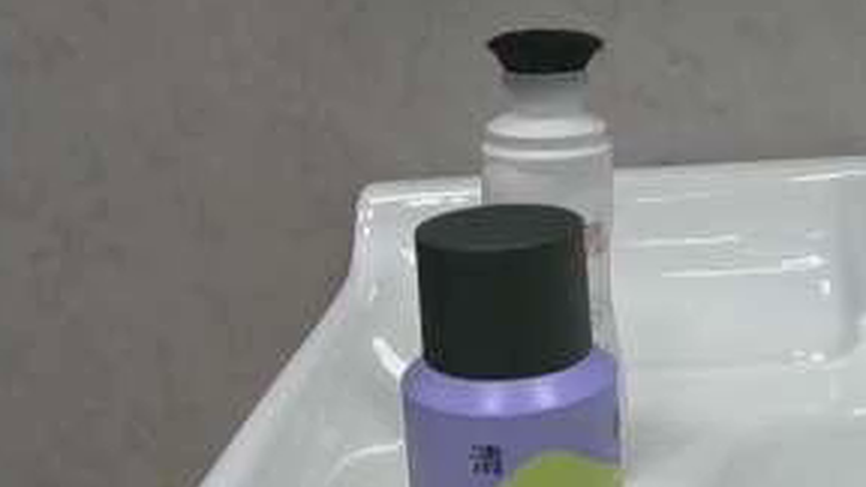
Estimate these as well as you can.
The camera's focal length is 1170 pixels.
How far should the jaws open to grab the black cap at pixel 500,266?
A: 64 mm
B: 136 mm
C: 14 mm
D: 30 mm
D
